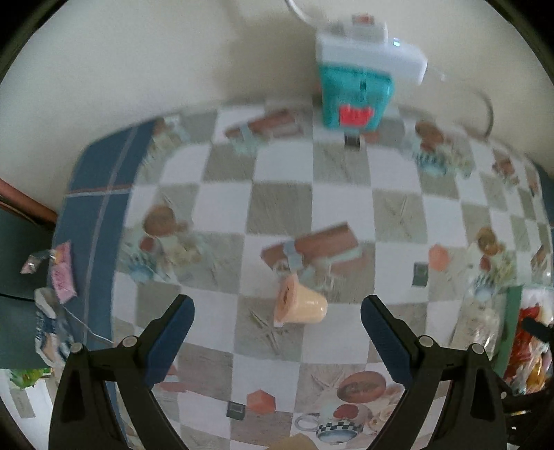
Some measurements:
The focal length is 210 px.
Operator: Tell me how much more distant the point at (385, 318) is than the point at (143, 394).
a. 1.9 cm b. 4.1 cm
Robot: b
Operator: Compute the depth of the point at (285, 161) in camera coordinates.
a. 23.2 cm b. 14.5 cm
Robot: a
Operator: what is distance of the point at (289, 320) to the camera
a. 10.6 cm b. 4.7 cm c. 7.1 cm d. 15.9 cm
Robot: d
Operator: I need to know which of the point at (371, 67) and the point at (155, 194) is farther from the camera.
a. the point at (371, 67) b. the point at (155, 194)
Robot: b
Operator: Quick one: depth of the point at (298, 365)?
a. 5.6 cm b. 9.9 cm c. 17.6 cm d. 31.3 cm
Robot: c
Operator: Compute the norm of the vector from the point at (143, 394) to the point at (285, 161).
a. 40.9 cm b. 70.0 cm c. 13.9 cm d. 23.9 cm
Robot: d
